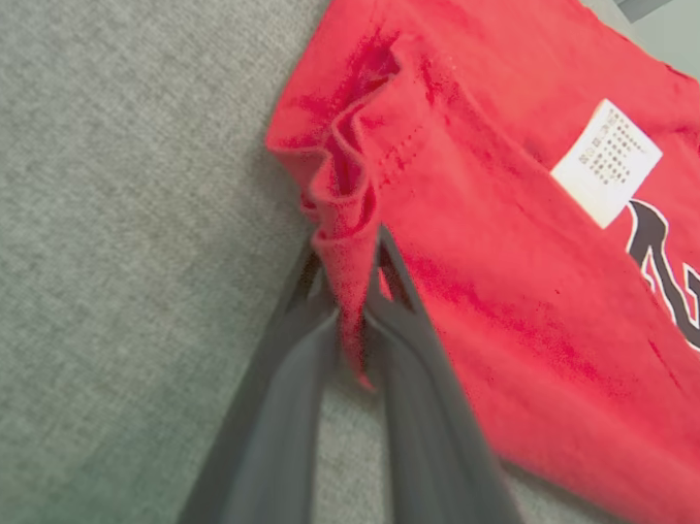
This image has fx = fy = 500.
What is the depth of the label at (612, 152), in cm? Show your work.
Real span: about 2.9 cm
Endpoints: (577, 200), (635, 123)
Apparent span = sqrt((635 - 577)^2 + (200 - 123)^2) = 96 px
Depth = focal length * real span / apparent span = 500 * 2.9 / 96 = 15.1 cm
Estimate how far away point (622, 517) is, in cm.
14.8
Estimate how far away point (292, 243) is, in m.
0.112
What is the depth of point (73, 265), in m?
0.088
